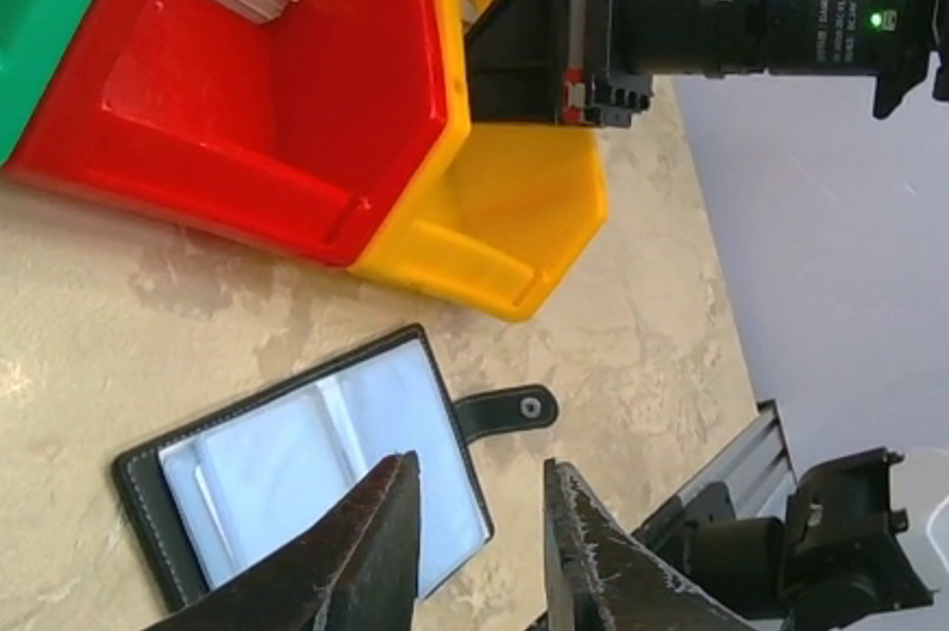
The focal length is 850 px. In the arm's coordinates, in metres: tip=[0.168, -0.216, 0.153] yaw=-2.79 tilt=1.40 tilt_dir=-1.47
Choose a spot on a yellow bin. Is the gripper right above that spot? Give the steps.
Yellow bin: pixel (503, 205)
Spot straight below the gripper: (44, 554)
Offset right in the picture ≈ 0.158 m
Offset up in the picture ≈ 0.182 m
Picture right, in the arm's axes = (cos(yaw), sin(yaw)) = (cos(-2.79), sin(-2.79)) = (-0.939, -0.344)
Picture up, in the arm's axes = (-sin(yaw), cos(yaw)) = (0.344, -0.939)
Move = offset right × picture right + offset up × picture up = 0.158 × (-0.939, -0.344) + 0.182 × (0.344, -0.939) = (-0.086, -0.225) m
Target = tip + move = (0.168, -0.216) + (-0.086, -0.225) = (0.082, -0.441) m
Length of the move = √((-0.086)² + (-0.225)²) = 0.241 m
Lined up (within 0.02 m)? 0.241 ≥ 0.02, so no
